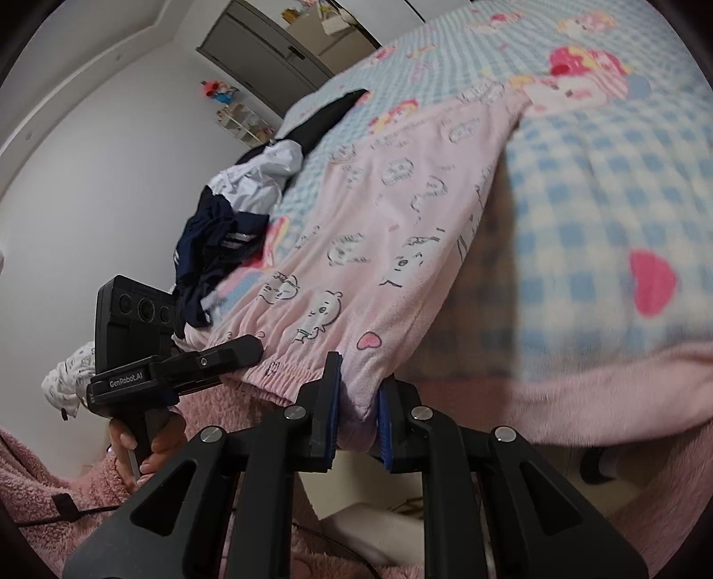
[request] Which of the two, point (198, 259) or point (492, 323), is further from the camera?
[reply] Looks like point (198, 259).
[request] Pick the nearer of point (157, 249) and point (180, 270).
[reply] Point (180, 270), by the look of it.
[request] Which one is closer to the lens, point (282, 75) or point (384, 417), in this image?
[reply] point (384, 417)
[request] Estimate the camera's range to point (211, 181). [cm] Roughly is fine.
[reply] Estimated at 63 cm.
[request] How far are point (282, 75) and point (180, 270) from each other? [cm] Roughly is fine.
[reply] Looks like 294 cm.
